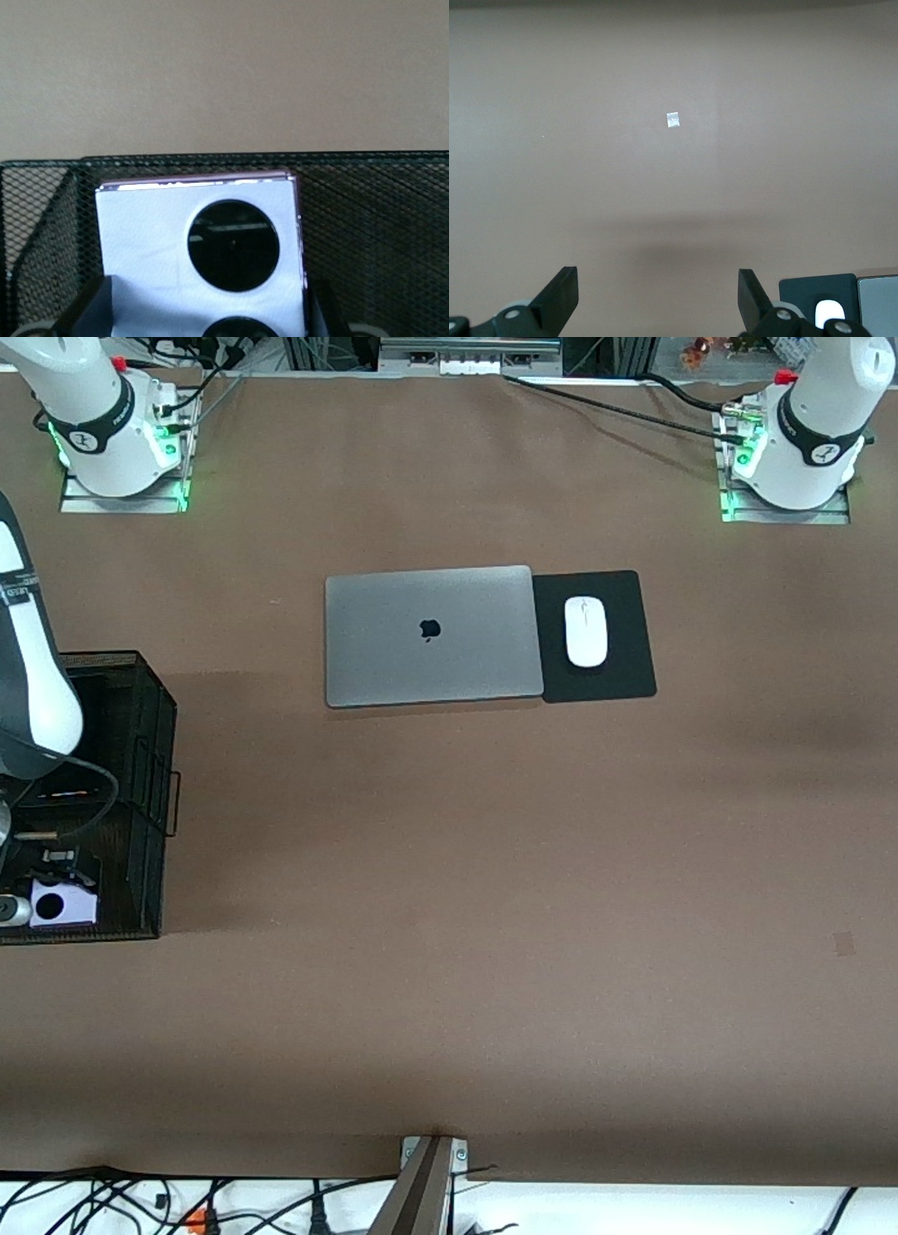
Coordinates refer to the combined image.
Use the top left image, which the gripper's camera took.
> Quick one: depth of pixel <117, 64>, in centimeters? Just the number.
23.4
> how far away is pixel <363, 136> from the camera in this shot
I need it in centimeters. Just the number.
21.6
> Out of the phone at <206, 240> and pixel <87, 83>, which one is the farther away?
pixel <87, 83>
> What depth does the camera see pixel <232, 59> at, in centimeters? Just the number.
22.4
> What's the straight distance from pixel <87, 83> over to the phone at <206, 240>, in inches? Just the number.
5.4
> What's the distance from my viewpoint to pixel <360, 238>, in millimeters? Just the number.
218
